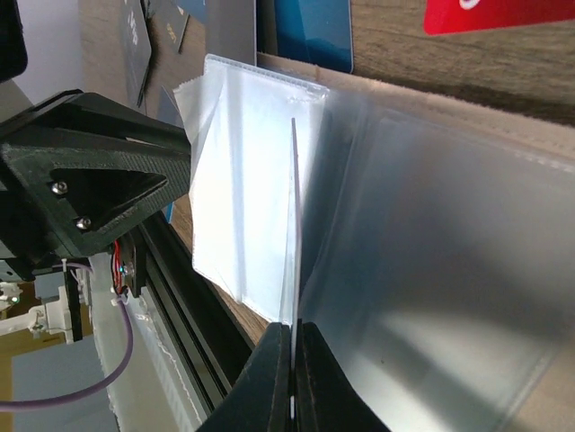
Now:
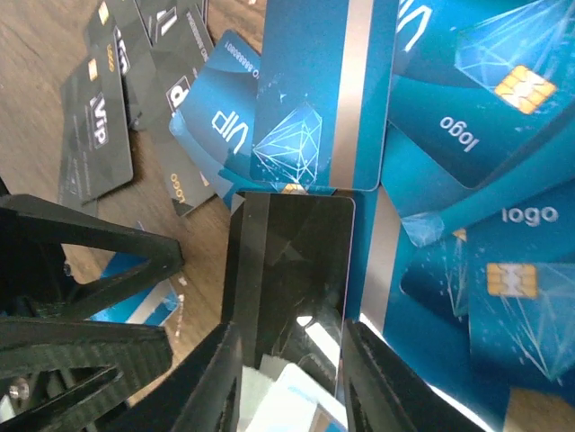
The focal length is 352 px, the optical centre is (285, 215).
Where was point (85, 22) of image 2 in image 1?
out of view
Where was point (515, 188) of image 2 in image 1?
out of view
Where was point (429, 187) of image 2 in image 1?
out of view
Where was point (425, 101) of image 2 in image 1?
out of view
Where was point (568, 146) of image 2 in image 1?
out of view
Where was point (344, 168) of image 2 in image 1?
out of view
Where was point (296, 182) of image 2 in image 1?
out of view
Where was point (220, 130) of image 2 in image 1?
out of view
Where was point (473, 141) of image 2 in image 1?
out of view
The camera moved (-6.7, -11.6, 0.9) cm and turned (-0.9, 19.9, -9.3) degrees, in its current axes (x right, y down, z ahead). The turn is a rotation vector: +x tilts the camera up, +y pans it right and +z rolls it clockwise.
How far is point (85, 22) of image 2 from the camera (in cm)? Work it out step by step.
In image 1: out of view, so can't triangulate
Depth by eye ≈ 22.1 cm
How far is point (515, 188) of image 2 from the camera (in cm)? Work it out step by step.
In image 1: out of view, so can't triangulate
Depth by eye ≈ 9.0 cm
